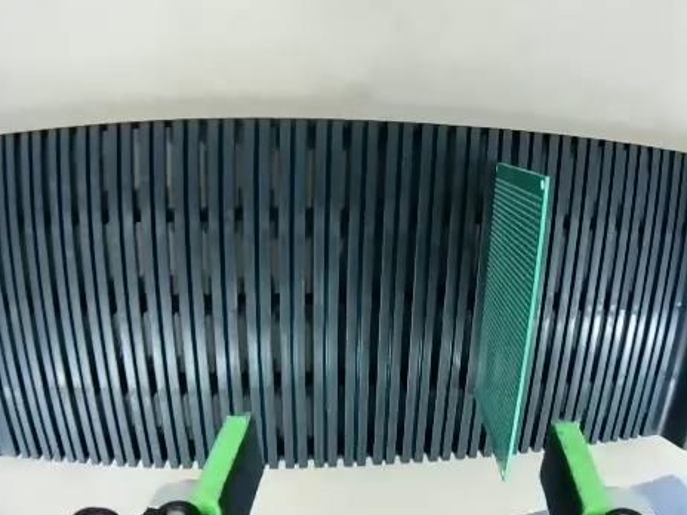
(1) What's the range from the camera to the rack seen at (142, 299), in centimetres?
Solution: 24.1 cm.
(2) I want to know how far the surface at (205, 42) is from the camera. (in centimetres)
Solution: 23.5 cm.
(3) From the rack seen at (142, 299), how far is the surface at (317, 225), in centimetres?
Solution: 9.1 cm.
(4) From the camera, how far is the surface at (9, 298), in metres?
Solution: 0.230 m.
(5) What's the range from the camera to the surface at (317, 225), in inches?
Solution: 9.4 in.
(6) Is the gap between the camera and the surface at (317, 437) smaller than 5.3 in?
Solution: No.
